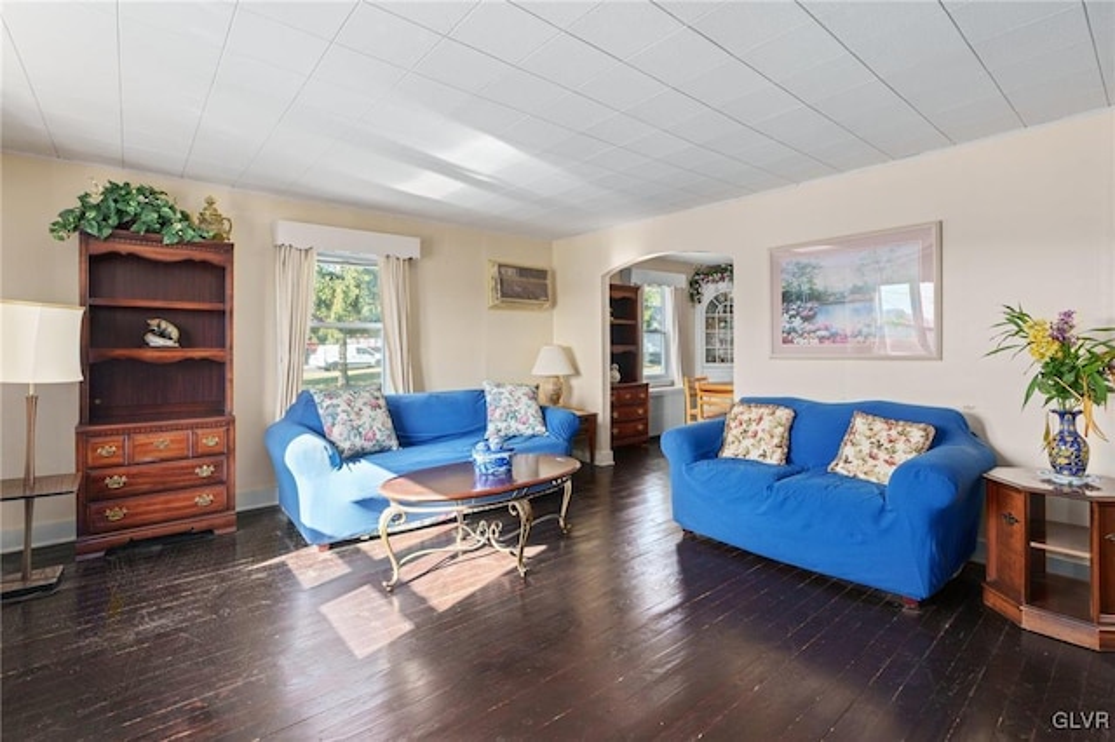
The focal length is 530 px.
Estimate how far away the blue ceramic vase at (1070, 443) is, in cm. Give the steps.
Endpoints: (1068, 409), (1068, 477)
Actual size ≈ 31.4 cm
Size in the image = 477 − 409 = 68 px
Distance = focal length × actual size / size in the image = 530 × 31.4 / 68 = 244.7 cm
